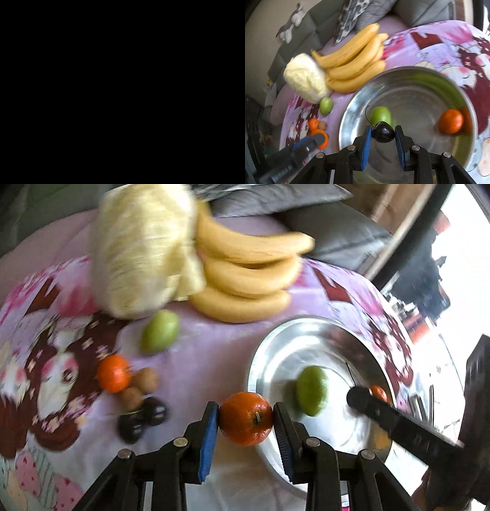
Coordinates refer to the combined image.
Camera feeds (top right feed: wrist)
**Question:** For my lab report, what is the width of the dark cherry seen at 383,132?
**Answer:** It's about 2.7 cm across.

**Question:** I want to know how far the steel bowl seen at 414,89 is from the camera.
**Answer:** Looks like 19.7 cm.

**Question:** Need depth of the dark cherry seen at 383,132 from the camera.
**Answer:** Roughly 11.1 cm from the viewpoint.

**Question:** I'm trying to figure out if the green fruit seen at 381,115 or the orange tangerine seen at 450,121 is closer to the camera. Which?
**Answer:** The orange tangerine is closest.

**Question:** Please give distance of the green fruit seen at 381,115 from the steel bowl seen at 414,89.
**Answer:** I get 8.4 cm.

